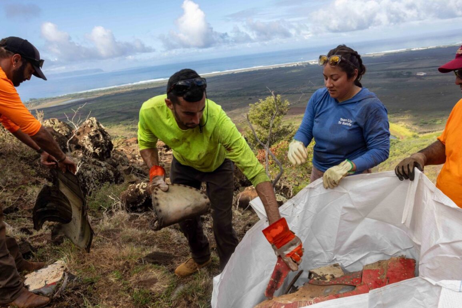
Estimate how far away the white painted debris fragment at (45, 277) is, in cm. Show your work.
Endpoints: (24, 284), (66, 265)
Real span: about 30.9 cm
Span in the image = sqrt((66 - 24)^2 + (284 - 265)^2) = 46 px
Focal length: about 310 px
Distance from the camera = focal length * real span / span in the image = 310 * 30.9 / 46 = 208.2 cm
